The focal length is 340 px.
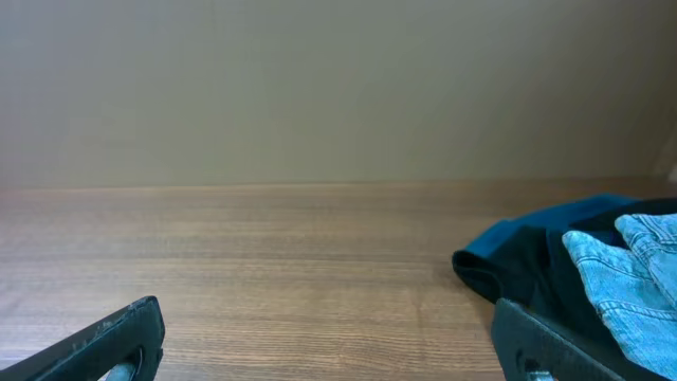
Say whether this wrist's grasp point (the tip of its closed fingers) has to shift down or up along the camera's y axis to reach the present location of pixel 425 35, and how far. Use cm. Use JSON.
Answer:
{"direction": "up", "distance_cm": 26.2}

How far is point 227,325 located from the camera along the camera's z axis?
334 mm

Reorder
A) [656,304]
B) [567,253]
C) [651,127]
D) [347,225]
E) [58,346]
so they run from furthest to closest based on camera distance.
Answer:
1. [651,127]
2. [347,225]
3. [567,253]
4. [656,304]
5. [58,346]

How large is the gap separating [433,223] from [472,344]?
202 mm

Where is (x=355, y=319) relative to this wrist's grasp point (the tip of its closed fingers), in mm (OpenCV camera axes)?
(20, 92, 240)

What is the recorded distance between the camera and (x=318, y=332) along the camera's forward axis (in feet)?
1.053

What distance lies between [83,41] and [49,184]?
316mm

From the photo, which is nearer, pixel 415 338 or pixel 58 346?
pixel 58 346

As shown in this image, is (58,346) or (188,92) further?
(188,92)

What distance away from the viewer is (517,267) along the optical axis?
34.9cm

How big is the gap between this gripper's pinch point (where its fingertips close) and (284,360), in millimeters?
236

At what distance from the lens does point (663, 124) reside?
1.757ft

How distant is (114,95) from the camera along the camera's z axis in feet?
1.915

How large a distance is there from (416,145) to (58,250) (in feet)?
1.827

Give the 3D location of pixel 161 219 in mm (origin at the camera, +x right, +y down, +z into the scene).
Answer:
(-272, 47, 534)

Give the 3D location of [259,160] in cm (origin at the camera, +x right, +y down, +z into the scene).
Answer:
(-13.7, -5.3, 62.4)

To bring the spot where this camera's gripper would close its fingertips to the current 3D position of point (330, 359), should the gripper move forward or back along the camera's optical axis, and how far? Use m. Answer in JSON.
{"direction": "forward", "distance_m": 0.200}

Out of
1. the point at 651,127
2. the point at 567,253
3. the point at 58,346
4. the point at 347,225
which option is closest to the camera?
the point at 58,346

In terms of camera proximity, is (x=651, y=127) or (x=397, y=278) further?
(x=651, y=127)

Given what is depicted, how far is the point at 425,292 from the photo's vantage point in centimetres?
36.1

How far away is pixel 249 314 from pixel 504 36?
0.506m

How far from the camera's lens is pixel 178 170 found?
64.6 cm

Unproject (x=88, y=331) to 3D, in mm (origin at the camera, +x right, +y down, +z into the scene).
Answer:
(-51, 29, 70)

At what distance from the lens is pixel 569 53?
1.640 ft

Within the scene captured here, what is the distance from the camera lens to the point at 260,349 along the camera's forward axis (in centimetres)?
30.7

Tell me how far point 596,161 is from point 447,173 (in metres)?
0.245

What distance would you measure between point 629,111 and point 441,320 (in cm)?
48.1
